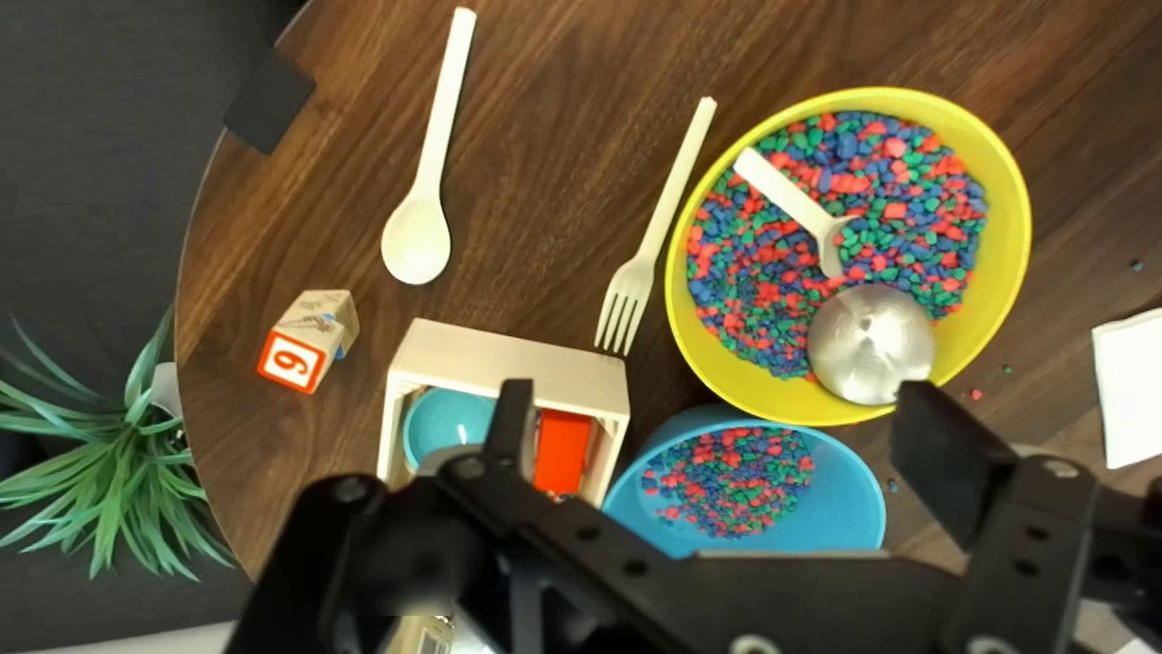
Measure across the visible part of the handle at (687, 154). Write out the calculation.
Physical size ≈ 8.9 cm
Edges: (647, 255), (710, 97)
Apparent size = sqrt((710 - 647)^2 + (255 - 97)^2) = 170 px
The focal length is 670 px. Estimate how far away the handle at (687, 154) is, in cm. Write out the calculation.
Distance = focal length * physical size / apparent size = 670 * 8.9 / 170 = 35.1 cm
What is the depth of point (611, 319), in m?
0.397
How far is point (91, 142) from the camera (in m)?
0.943
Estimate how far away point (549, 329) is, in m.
0.408
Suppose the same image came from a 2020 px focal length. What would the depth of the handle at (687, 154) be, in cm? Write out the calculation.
Distance = focal length * physical size / apparent size = 2020 * 8.9 / 170 = 105.8 cm
